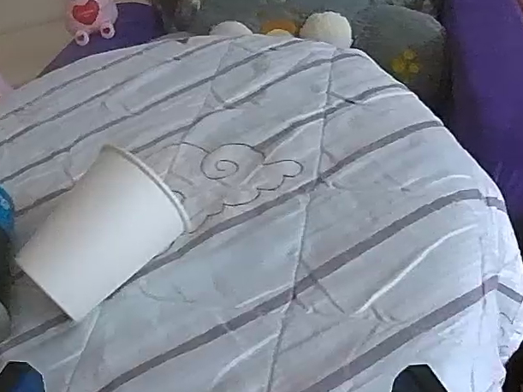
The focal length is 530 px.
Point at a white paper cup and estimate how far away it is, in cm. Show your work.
Position in the image: (118, 216)
Opposite edges: (42, 289), (157, 174)
Size in pixels = √((157 - 42)² + (289 - 174)²) = 163 px
Real size ≈ 8.8 cm
Distance = focal length × real size / size in pixels = 530 × 8.8 / 163 = 28.6 cm
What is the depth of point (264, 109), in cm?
41.1
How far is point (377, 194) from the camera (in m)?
0.315
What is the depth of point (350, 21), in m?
0.867
